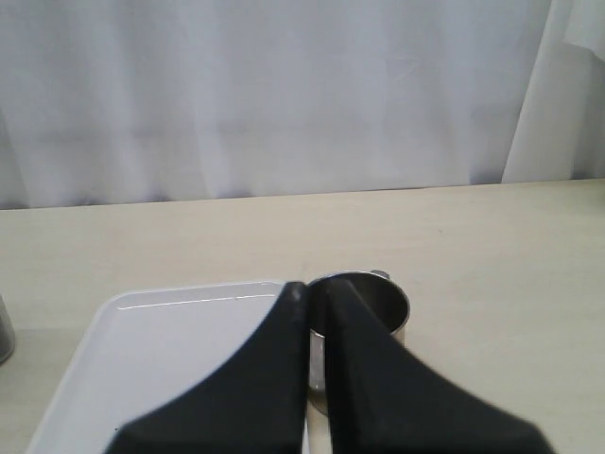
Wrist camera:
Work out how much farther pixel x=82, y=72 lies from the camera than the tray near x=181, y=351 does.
21.3 cm.
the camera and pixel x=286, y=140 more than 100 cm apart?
No.
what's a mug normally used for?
Holding drinks
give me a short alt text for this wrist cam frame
A dark gripper reaches over a wooden table toward a metal cup next to a white tray.
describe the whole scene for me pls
A light wood table stands in front of a pale curtain or sheet. On it are a shallow white tray and a metallic cup with a dark interior, with part of another dark object cut off at the left edge. The dark, blurry gripper fingers come up from the bottom and cover part of the tray and cup.
